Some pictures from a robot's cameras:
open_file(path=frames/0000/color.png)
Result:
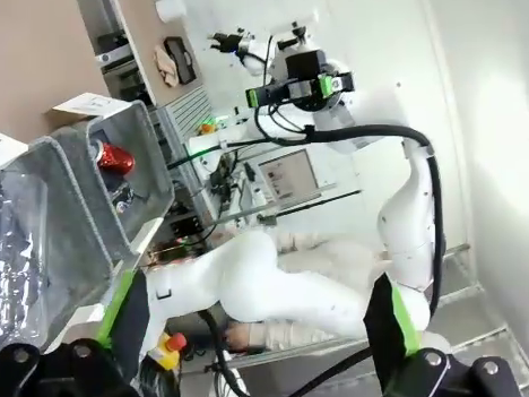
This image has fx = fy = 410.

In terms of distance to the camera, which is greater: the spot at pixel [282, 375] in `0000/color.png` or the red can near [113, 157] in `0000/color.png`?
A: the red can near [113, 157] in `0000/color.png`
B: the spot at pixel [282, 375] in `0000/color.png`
B
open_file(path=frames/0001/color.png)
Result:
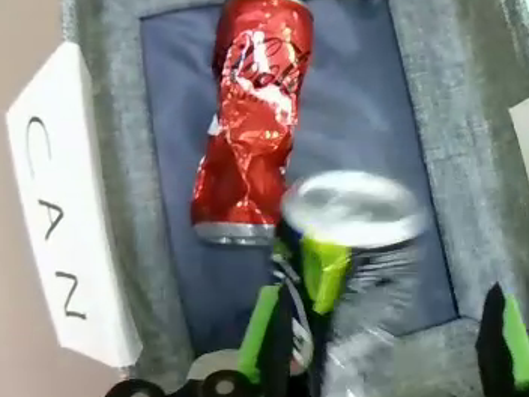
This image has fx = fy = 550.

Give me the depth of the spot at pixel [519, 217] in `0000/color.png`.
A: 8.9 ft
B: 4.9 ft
A
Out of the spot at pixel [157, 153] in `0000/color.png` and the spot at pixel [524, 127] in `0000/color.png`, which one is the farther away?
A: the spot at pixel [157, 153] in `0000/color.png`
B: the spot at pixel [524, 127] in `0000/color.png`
B
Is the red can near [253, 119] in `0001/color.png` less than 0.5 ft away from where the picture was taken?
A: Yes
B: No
B
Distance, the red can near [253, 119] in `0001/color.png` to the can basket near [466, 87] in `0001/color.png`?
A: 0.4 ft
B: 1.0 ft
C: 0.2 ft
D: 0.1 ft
A
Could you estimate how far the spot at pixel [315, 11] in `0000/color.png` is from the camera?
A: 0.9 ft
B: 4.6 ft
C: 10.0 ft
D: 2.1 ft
C
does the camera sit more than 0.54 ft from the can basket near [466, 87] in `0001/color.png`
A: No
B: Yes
B
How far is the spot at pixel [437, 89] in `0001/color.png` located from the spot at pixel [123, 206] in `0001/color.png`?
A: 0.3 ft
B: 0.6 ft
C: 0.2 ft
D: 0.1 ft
B
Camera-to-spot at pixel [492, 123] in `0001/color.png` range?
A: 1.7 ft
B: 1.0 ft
B
